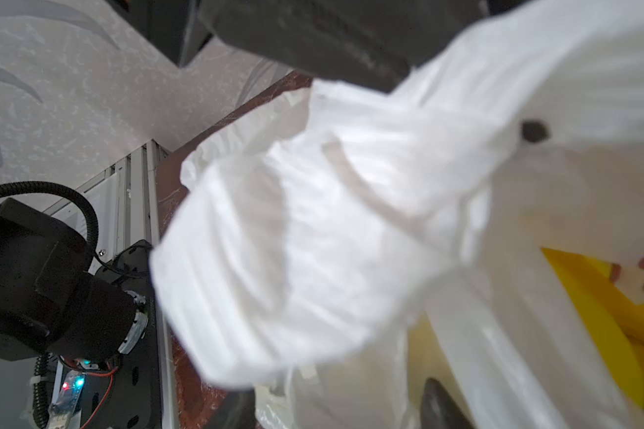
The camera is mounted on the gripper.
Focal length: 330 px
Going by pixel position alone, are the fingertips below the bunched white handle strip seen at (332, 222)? Yes.
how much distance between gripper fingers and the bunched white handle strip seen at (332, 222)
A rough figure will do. I'd put it at 0.07 m.
